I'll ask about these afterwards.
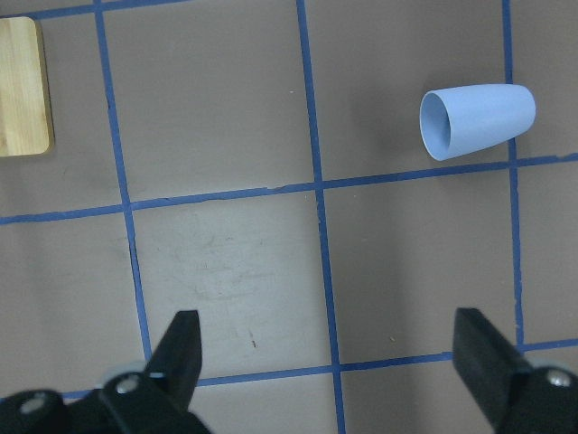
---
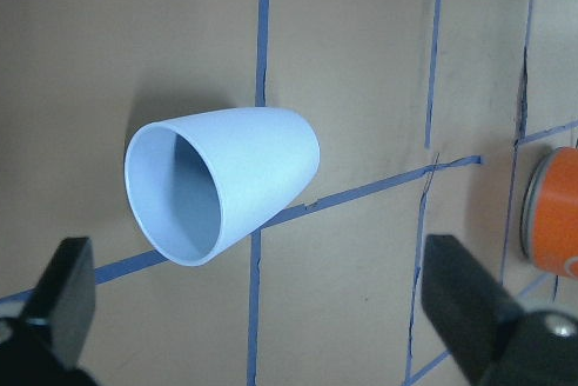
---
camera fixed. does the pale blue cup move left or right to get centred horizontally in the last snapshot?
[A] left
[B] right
[B]
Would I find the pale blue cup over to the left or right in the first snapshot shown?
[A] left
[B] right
[B]
